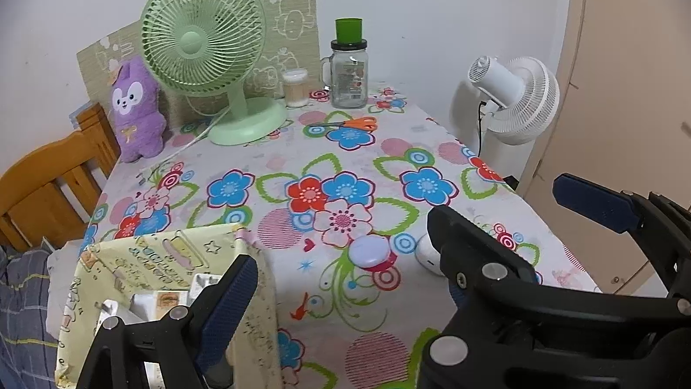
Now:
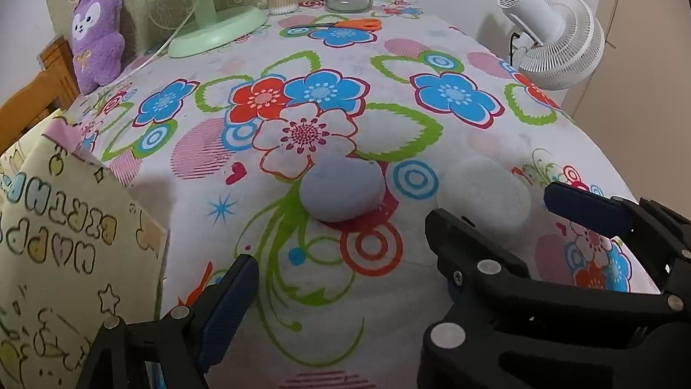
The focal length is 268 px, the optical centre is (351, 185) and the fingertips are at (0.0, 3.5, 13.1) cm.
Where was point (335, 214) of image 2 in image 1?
[367, 264]
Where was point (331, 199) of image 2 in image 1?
[365, 257]
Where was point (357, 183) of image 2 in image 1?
[376, 248]
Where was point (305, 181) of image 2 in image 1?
[350, 249]
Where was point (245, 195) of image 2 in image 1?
[317, 257]
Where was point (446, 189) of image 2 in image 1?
[420, 247]
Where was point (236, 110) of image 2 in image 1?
[294, 203]
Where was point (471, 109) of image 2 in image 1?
[436, 195]
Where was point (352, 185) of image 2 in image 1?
[374, 250]
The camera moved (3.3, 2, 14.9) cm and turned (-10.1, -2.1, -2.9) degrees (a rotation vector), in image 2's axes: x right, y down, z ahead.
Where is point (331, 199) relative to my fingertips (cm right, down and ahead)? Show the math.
In image 1: (365, 257)
Lens distortion: small
Without the rotation = (365, 257) rotated by (10.1, 2.1, 2.9) degrees = (372, 209)
Disparity in x = 372 - 331 = 41 px
Pixels from centre = 372 - 351 = 21 px
Depth = (focal length * move right - pixels from centre * move ahead) / disparity = (268 * 3.3 - 21 * 14.9) / 41 = (884.4 - 312.9) / 41 = 571.5 / 41 = 13.9 cm
Right of the camera = (x - centre x) * depth / focal length = (331 - 351) * 13.9 / 268 = -1.0 cm
Down from the camera = (y - centre y) * depth / focal length = (199 - 185) * 13.9 / 268 = 0.7 cm
Offset = (right, down, depth) - fingertips = (-1.0, 0.7, 13.9) - (0.0, 3.5, 13.1) = (-1.0, -2.8, 0.8) cm
Is that point where the fingertips would close? no
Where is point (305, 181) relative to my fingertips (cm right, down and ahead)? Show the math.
In image 1: (350, 249)
Lens distortion: small
Without the rotation = (350, 249) rotated by (10.1, 2.1, 2.9) degrees = (358, 201)
Disparity in x = 358 - 305 = 53 px
Pixels from centre = 358 - 351 = 7 px
Depth = (focal length * move right - pixels from centre * move ahead) / disparity = (268 * 3.3 - 7 * 14.9) / 53 = (884.4 - 104.3) / 53 = 780.1 / 53 = 14.7 cm
Right of the camera = (x - centre x) * depth / focal length = (305 - 351) * 14.7 / 268 = -2.5 cm
Down from the camera = (y - centre y) * depth / focal length = (181 - 185) * 14.7 / 268 = -0.2 cm
Offset = (right, down, depth) - fingertips = (-2.5, -0.2, 14.7) - (0.0, 3.5, 13.1) = (-2.5, -3.7, 1.6) cm
Is that point where the fingertips would close? no
